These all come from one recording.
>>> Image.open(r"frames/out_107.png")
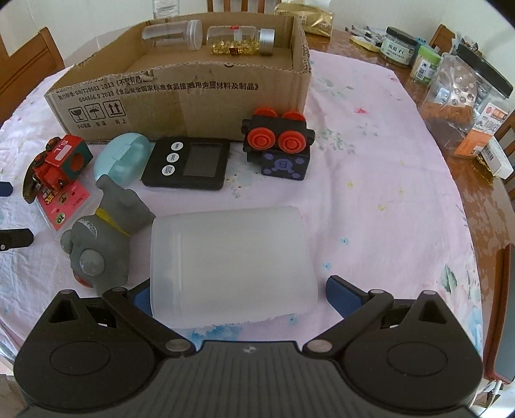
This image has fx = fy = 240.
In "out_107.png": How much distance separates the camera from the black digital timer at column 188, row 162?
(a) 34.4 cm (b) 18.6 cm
(b) 18.6 cm
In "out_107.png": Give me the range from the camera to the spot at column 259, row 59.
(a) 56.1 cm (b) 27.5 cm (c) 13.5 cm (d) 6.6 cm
(b) 27.5 cm
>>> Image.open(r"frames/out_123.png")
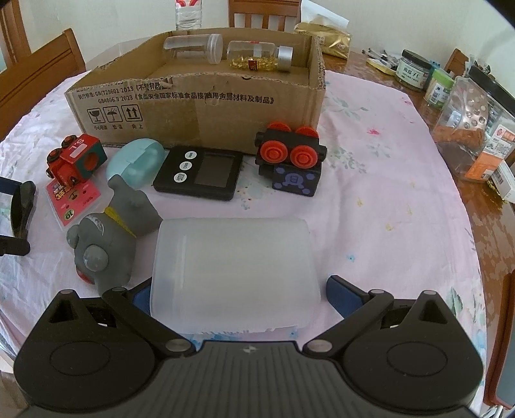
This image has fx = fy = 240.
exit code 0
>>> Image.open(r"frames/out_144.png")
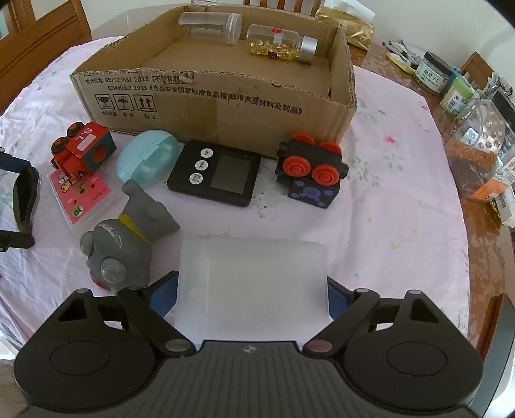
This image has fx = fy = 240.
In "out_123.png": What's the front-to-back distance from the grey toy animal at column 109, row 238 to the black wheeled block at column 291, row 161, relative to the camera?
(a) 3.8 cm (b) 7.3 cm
(a) 3.8 cm
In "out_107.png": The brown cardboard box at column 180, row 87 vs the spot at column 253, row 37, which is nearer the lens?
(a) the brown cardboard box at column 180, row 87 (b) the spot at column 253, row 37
(a) the brown cardboard box at column 180, row 87
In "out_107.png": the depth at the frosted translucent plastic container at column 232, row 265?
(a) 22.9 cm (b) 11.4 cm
(b) 11.4 cm
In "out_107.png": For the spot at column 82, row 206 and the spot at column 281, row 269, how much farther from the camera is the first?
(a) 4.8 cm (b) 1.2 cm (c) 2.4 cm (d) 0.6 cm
(a) 4.8 cm
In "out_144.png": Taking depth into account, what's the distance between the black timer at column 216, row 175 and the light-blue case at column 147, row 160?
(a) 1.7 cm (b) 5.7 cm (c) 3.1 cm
(b) 5.7 cm
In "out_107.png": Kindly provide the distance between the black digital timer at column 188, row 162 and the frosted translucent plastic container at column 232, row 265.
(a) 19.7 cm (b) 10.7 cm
(b) 10.7 cm
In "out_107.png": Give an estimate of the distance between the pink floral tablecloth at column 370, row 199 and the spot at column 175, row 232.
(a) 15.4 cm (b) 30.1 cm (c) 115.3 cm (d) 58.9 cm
(a) 15.4 cm
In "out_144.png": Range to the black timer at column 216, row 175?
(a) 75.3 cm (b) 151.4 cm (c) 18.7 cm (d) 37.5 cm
(c) 18.7 cm
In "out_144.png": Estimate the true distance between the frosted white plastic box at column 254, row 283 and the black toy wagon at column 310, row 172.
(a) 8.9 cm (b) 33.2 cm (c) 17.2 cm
(a) 8.9 cm
